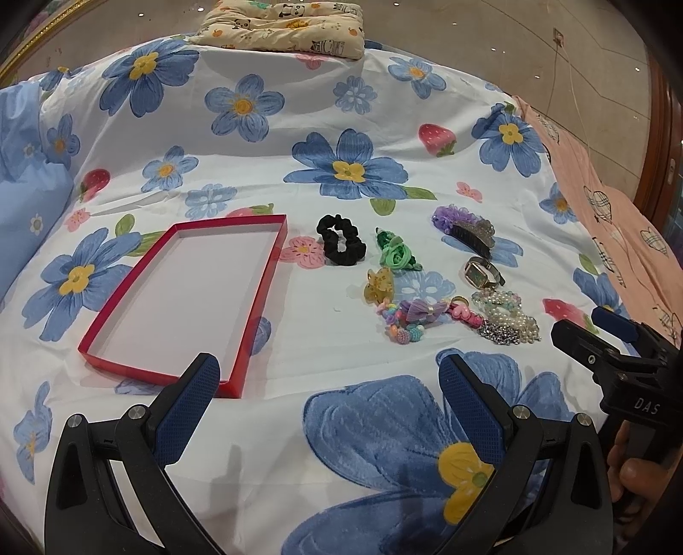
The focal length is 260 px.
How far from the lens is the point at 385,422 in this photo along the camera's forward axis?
0.17 m

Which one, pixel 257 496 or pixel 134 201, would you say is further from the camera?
pixel 134 201

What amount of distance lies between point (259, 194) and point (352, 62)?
430mm

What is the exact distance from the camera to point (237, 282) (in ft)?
1.04

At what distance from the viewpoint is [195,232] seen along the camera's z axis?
1.342 feet

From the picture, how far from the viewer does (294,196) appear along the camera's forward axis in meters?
0.48

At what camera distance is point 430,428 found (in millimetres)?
165

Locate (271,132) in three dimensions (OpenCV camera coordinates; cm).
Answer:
(-13.3, -34.1, 52.8)

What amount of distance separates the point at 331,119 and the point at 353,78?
13.2cm

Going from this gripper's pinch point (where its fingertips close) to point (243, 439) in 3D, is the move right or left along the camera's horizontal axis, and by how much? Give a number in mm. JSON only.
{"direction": "left", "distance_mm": 58}

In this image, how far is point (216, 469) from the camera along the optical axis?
130mm

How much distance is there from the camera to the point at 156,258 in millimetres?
353

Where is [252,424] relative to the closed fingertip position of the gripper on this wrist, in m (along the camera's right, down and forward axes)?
(-0.053, 0.064, 0.025)

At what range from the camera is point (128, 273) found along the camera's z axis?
0.29 metres

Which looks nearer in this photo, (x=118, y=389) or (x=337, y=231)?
(x=118, y=389)

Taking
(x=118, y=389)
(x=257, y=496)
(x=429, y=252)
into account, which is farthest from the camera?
(x=429, y=252)

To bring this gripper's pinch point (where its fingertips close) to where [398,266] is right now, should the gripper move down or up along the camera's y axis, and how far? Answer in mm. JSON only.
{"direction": "up", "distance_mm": 53}

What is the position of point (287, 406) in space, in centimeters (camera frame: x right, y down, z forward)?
(-2.9, 8.7, 16.7)

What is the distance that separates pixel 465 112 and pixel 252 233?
0.69m

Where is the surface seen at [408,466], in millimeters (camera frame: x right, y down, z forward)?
(55, 130, 145)

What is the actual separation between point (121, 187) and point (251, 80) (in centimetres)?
39.8

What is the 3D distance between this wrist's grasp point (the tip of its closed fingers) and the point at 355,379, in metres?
0.10

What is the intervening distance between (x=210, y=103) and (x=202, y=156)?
12.9 cm

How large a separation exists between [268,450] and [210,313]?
179mm

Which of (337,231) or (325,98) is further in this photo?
(325,98)

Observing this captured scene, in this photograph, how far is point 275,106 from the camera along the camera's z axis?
0.51 metres

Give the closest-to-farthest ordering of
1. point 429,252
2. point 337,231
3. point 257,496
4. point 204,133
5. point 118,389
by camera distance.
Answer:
point 257,496, point 118,389, point 429,252, point 337,231, point 204,133
